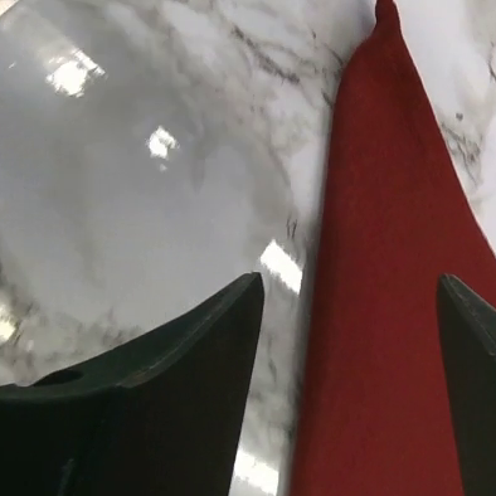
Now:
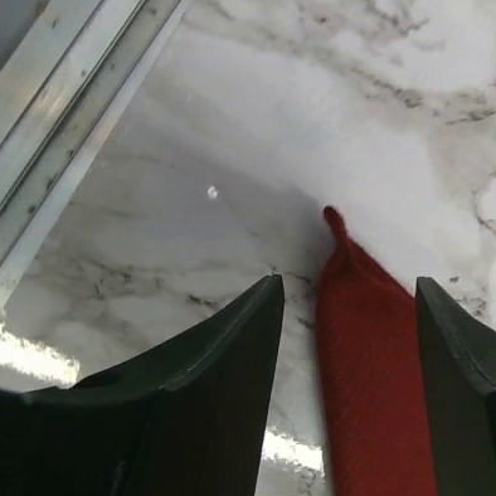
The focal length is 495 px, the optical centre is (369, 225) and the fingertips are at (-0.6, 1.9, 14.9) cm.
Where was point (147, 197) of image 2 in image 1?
out of view
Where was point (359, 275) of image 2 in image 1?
[388, 67]
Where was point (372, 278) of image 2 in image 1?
[397, 72]
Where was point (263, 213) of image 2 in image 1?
out of view
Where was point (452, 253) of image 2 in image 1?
[463, 90]
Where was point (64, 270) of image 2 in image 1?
out of view
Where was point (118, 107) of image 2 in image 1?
out of view
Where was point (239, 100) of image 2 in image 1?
out of view
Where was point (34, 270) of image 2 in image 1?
out of view
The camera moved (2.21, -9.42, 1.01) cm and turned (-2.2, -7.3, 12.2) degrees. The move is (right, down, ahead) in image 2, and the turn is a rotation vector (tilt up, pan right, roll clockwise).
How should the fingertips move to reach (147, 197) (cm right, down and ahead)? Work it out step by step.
In image 1: out of view, so can't triangulate
Depth by eye ≈ 16.2 cm
Right of the camera = (x - centre x) × depth / focal length = (147 - 369) × 16.2 / 495 = -7.3 cm
Down from the camera = (y - centre y) × depth / focal length = (197 - 225) × 16.2 / 495 = -0.9 cm
Offset = (right, down, depth) - fingertips = (-7.3, -0.9, 16.2) - (-0.6, 1.9, 14.9) = (-6.7, -2.8, 1.3) cm
If I closed now, would that point be between the fingertips? no
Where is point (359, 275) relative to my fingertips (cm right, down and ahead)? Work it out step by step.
In image 1: (388, 67)
Lens distortion: small
With the camera's turn undone = (388, 67) rotated by (2.2, 7.3, -12.2) degrees = (415, 37)
Parallax in y = 37 - 275 = -238 px
Pixels from centre = 37 - 225 = -188 px
Depth = (focal length × move down - pixels from centre × move ahead) / parallax = (495 × (-9.42) - (-188) × 1.01) / (-238) = (-4662.9 - (-189.88)) / (-238) = -4473.02 / (-238) = 18.8 cm
Right of the camera = (x - centre x) × depth / focal length = (359 - 369) × 18.8 / 495 = -0.4 cm
Down from the camera = (y - centre y) × depth / focal length = (275 - 225) × 18.8 / 495 = 1.9 cm
Offset = (right, down, depth) - fingertips = (-0.4, 1.9, 18.8) - (-0.6, 1.9, 14.9) = (0.2, 0.0, 3.9) cm
If I closed now, would that point be between the fingertips? no
